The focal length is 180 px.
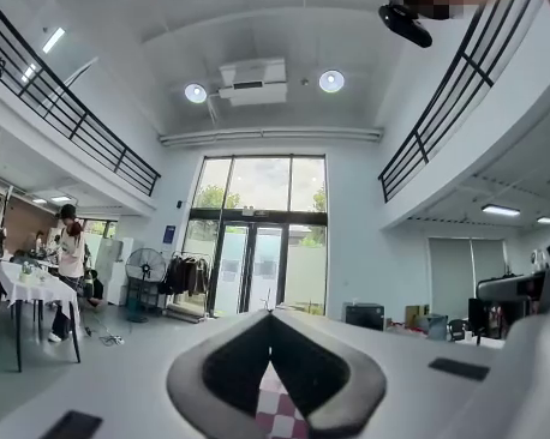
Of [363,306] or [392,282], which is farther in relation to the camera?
[392,282]

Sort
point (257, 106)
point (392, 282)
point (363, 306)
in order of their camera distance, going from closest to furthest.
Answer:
point (363, 306) < point (392, 282) < point (257, 106)

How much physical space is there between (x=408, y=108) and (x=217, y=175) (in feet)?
15.548

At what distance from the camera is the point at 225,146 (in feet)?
15.475

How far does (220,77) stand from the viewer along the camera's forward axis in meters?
3.868

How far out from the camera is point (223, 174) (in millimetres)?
4820

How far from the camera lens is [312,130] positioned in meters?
4.153

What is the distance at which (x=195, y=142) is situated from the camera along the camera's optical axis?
15.027 feet

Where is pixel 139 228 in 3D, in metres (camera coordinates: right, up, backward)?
(-3.612, -0.239, -4.154)

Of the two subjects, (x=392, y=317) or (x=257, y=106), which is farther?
(x=257, y=106)

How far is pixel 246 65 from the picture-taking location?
308.3cm

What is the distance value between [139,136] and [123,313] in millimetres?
4280

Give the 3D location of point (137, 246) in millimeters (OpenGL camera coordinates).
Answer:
(-3431, -678, -3831)

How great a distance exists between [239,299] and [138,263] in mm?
2376

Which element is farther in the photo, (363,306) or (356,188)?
(356,188)

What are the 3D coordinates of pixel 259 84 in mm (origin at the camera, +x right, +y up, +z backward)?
(-267, 2607, -3017)

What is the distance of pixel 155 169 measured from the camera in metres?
4.503

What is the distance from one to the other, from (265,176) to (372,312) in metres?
3.792

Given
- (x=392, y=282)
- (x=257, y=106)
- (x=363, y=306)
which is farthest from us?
(x=257, y=106)

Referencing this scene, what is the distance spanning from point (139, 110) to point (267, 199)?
4150mm

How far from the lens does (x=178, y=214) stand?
4196mm

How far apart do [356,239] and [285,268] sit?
5.381 feet

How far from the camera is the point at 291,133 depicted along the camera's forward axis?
14.103 feet
